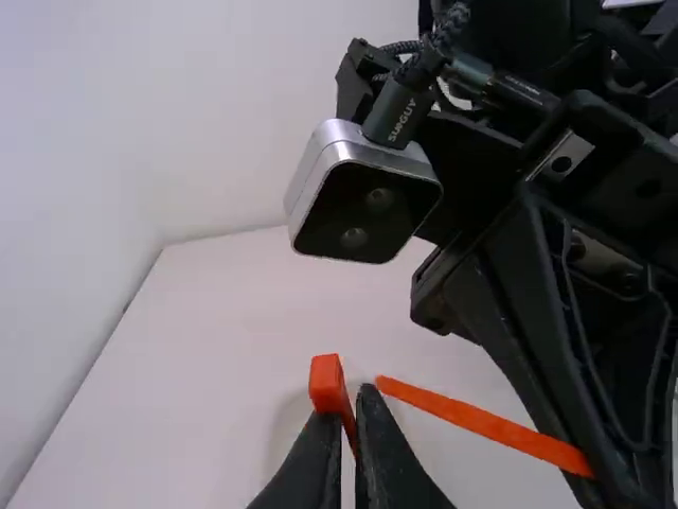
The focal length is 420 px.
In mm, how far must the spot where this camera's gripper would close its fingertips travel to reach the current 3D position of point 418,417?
371

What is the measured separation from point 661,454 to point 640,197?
0.246 ft

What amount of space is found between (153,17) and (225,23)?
122 mm

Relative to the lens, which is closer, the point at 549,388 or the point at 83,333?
the point at 549,388

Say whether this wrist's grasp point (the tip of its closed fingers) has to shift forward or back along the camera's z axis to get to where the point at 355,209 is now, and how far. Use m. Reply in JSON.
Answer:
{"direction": "forward", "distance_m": 0.036}

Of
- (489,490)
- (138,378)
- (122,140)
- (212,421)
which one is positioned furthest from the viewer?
(122,140)

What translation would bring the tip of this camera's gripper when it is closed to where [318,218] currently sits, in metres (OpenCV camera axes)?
(-0.010, -0.047, 0.036)

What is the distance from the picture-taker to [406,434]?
0.417 meters

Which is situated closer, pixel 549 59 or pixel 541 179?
pixel 541 179

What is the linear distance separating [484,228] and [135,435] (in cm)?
47.5

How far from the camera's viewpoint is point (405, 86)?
0.381ft

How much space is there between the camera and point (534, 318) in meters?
0.111

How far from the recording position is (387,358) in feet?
1.690

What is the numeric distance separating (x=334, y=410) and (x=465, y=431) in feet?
1.244

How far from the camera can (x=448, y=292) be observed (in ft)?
0.480

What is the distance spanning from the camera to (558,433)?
0.323 feet

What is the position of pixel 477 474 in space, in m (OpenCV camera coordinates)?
(0.117, 0.195, 0.371)

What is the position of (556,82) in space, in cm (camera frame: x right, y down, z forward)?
(9.6, -8.1, 18.9)

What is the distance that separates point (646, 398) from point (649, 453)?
0.014 metres

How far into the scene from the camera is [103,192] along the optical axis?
0.720 meters

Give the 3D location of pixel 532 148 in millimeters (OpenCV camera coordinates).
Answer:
(61, -36, 137)

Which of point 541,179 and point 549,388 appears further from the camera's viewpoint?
point 541,179

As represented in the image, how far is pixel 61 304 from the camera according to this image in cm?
56.1

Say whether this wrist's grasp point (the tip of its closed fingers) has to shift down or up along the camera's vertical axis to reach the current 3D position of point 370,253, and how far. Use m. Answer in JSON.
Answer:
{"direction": "up", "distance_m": 0.036}

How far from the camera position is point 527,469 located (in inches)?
14.50

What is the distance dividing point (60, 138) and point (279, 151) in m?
0.379

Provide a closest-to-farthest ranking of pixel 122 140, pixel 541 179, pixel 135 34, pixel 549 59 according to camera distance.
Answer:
pixel 541 179 → pixel 549 59 → pixel 135 34 → pixel 122 140
